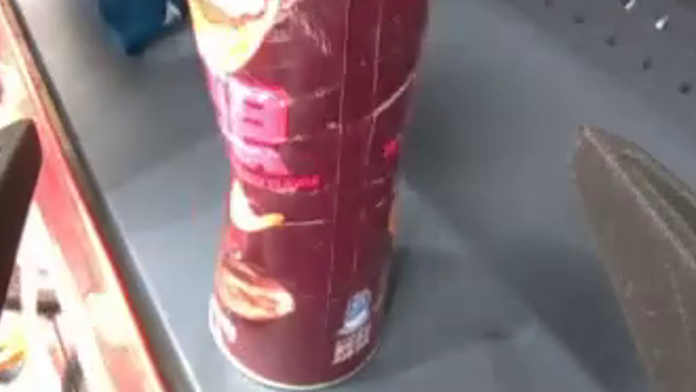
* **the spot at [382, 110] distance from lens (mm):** 184
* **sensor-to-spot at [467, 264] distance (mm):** 320
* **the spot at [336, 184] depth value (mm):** 195
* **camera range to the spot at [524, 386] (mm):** 282
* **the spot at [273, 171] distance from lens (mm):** 191
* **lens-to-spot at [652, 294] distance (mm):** 104
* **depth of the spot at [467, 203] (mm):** 345
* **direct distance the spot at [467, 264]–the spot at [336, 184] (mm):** 141
